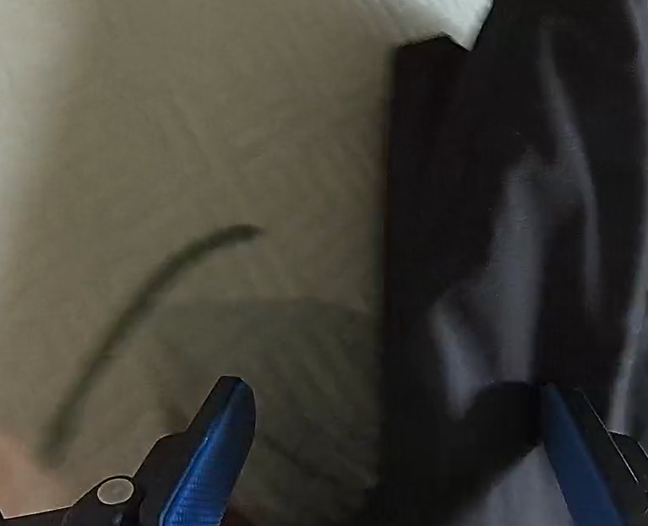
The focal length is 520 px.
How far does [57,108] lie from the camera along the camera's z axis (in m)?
0.146

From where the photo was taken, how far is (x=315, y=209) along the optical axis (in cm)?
17.5

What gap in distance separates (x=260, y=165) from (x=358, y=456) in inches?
4.06

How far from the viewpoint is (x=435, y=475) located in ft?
0.346

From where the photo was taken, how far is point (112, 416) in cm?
14.2

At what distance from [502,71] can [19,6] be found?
0.161 m

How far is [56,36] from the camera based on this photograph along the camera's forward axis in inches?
5.79

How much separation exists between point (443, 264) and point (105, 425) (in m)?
0.108

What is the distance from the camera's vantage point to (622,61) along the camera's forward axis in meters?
0.116

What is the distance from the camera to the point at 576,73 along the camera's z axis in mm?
119

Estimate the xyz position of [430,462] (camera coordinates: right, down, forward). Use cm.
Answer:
(2.2, 4.4, 10.6)

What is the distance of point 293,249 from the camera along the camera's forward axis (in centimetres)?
17.0

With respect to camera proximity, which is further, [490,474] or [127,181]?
[127,181]

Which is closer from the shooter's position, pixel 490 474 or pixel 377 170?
pixel 490 474

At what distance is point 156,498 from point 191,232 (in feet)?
0.317

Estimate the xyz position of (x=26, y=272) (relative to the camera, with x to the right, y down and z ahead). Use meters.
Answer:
(-0.090, 0.003, 0.138)

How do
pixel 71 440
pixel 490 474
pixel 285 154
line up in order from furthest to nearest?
pixel 285 154, pixel 71 440, pixel 490 474

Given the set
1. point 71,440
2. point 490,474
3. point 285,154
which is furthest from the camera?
point 285,154

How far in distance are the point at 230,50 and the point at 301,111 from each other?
0.034 meters

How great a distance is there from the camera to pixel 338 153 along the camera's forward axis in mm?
181

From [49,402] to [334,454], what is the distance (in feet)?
0.305

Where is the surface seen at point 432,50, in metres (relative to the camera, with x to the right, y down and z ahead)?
(0.037, -0.076, 0.171)
